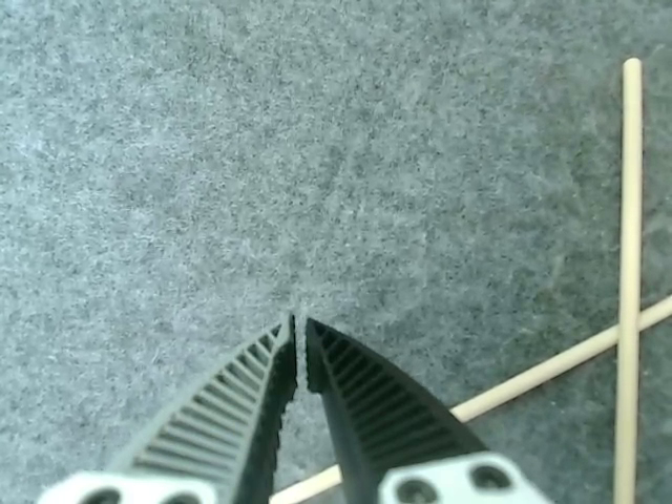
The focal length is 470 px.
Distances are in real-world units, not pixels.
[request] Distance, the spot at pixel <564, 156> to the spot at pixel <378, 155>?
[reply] ~6.6 cm
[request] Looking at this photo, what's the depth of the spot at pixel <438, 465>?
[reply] ~7.5 cm
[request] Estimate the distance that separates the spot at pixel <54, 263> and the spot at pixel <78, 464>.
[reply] ~7.2 cm
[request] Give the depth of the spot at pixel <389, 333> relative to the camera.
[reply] ~16.8 cm
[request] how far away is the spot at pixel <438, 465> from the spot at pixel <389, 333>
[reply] ~9.3 cm
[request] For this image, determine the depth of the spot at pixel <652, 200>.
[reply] ~16.9 cm
